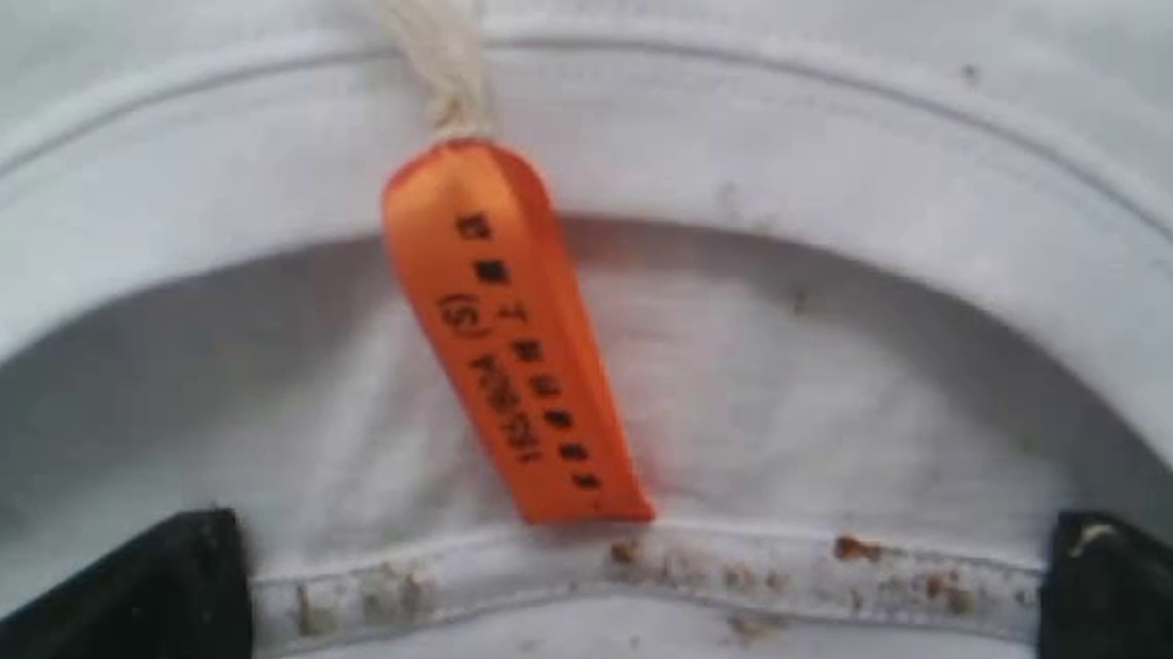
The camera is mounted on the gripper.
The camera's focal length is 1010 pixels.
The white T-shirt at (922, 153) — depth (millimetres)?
106
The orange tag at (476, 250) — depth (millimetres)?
93
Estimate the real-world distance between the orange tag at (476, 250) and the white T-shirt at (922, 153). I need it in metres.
0.048
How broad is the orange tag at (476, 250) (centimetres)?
1.5
